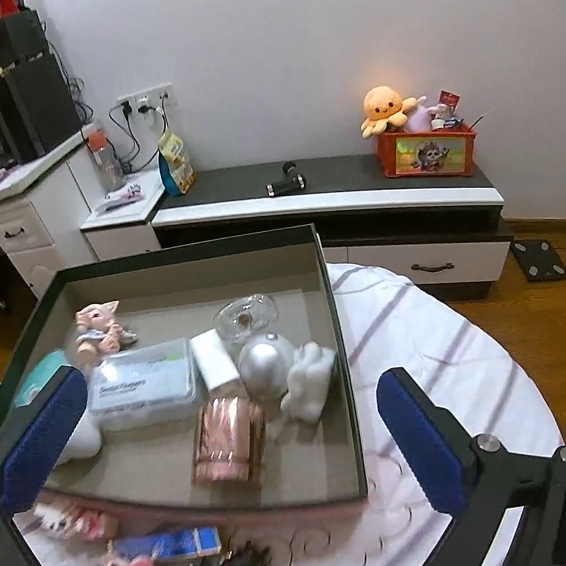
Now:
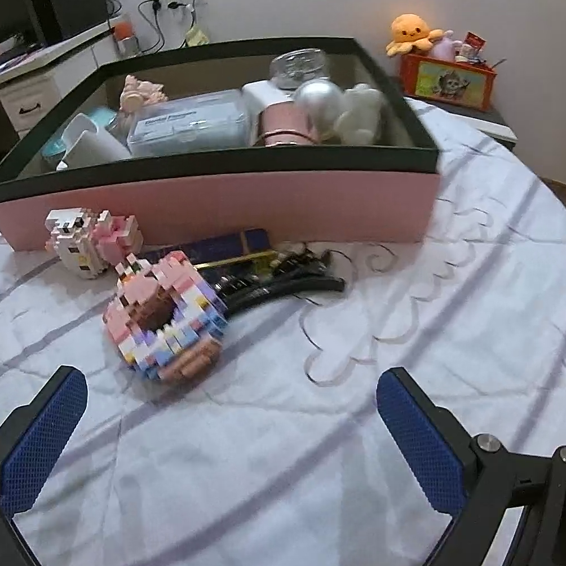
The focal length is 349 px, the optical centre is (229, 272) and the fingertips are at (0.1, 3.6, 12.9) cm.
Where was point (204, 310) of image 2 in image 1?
out of view
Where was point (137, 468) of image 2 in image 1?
out of view
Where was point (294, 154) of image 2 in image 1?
[230, 495]
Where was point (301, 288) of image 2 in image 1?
out of view
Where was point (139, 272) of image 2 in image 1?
out of view
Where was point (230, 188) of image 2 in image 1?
[176, 517]
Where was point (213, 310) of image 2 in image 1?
out of view
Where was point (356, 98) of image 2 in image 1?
[303, 378]
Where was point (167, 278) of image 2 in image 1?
out of view
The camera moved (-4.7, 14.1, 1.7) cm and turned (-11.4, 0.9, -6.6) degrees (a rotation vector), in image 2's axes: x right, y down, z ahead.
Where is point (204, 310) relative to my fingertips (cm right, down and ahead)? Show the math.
In image 1: out of view, so can't triangulate
Estimated depth ≈ 13.9 cm
Right of the camera = (x − centre x) × depth / focal length = (204 − 229) × 13.9 / 349 = -1.0 cm
Down from the camera = (y − centre y) × depth / focal length = (310 − 272) × 13.9 / 349 = 1.5 cm
Offset = (right, down, depth) − fingertips = (-1.0, 1.5, 13.9) − (0.1, 3.6, 12.9) = (-1.1, -2.1, 1.0) cm
Between the fingers? maybe
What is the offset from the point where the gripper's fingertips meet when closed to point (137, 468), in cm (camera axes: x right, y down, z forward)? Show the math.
In image 1: out of view, so can't triangulate
Estimated depth ≈ 12.3 cm
Right of the camera ≈ -3.8 cm
Down from the camera ≈ 8.1 cm
Offset = (right, down, depth) − fingertips = (-3.8, 8.1, 12.3) − (0.1, 3.6, 12.9) = (-3.9, 4.5, -0.6) cm
Between the fingers? no
